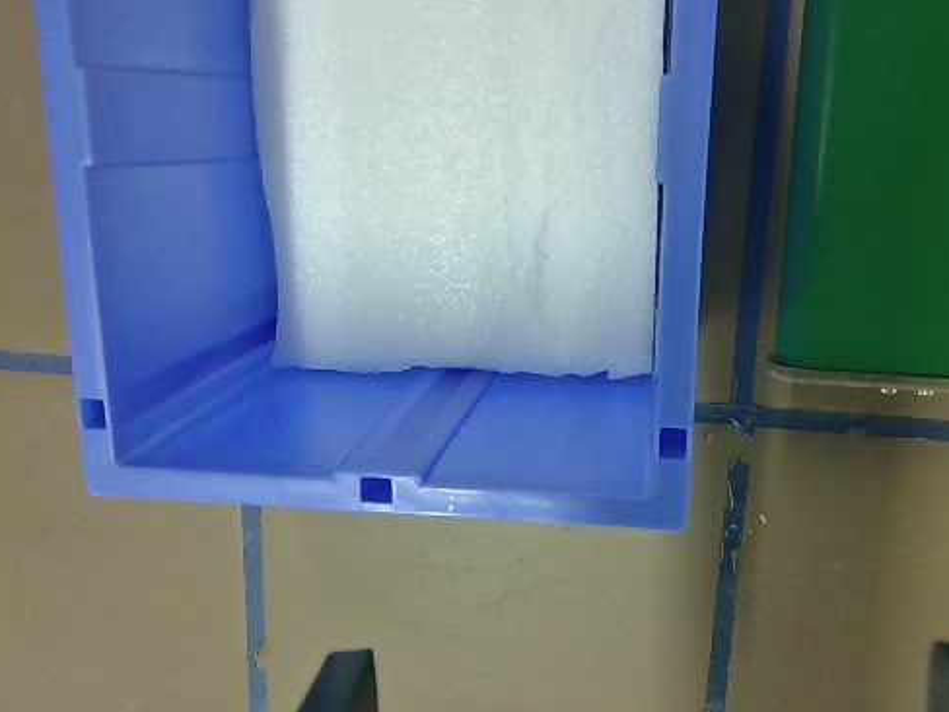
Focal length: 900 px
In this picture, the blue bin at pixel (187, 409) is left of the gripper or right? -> Left
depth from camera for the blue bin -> 342 mm
